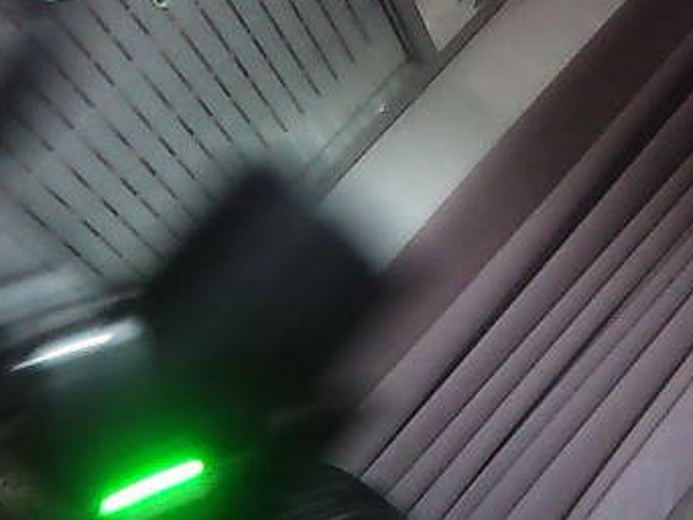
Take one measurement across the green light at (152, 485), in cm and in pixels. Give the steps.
True size: about 2.5 cm
Edges: (99, 509), (203, 463)
Size in the image = sqrt((203 - 99)^2 + (509 - 463)^2) = 114 px
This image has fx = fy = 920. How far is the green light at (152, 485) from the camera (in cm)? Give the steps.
Distance = focal length * true size / size in the image = 920 * 2.5 / 114 = 20.2 cm
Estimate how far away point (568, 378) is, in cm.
140.6
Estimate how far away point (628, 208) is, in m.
1.490
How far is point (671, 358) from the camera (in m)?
1.349
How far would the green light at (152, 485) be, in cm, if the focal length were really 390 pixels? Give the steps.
Distance = focal length * true size / size in the image = 390 * 2.5 / 114 = 8.6 cm
